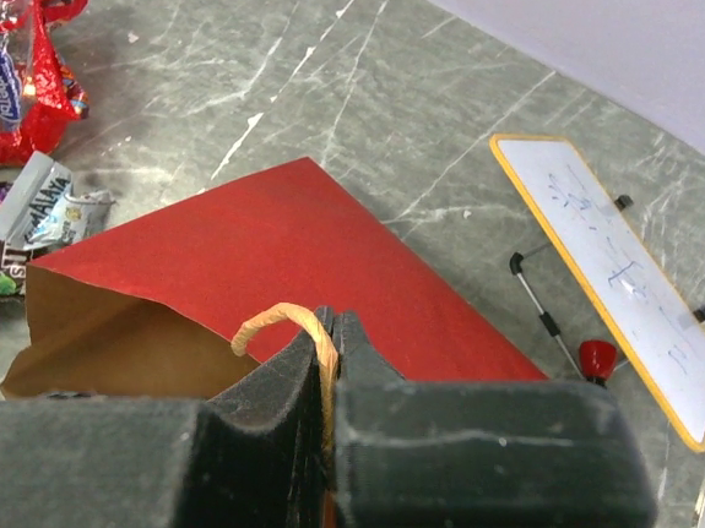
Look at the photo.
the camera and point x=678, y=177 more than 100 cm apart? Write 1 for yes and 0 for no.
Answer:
0
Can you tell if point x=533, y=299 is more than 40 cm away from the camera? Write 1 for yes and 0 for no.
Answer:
1
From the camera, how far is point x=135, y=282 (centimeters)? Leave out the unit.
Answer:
21.8
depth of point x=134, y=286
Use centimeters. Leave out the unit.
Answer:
21.5
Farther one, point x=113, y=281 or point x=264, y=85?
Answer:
point x=264, y=85
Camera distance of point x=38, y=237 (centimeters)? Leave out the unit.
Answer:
43.8
